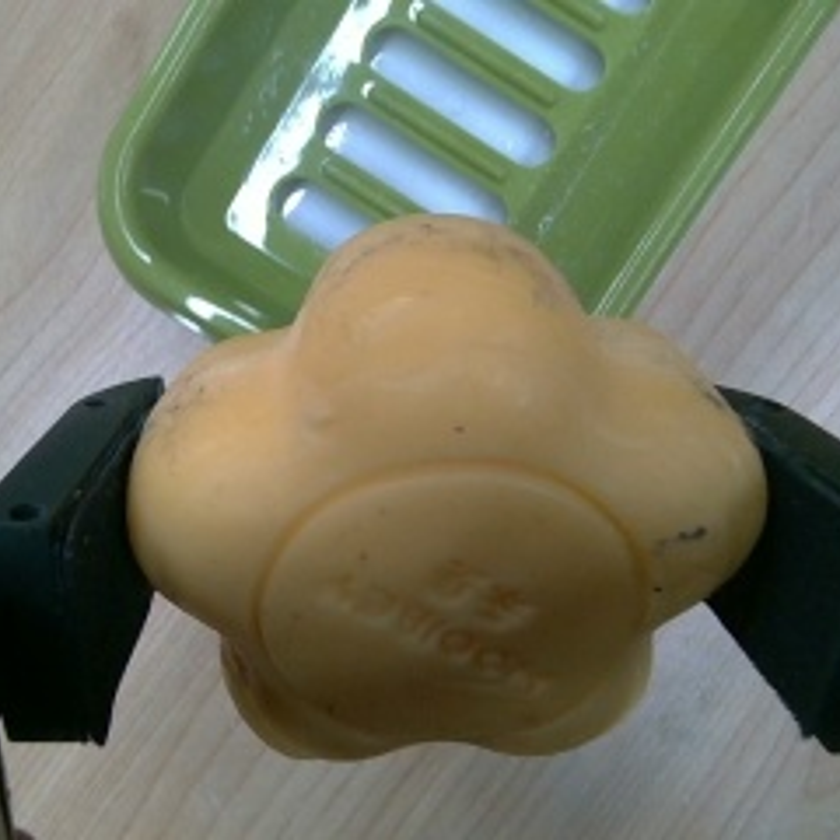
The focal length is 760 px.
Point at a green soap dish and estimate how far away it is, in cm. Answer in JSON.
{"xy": [551, 117], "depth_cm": 14.8}
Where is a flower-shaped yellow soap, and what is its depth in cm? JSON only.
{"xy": [449, 488], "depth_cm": 5.5}
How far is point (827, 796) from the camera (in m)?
0.169
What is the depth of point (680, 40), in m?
0.142
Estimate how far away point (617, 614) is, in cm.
6.1
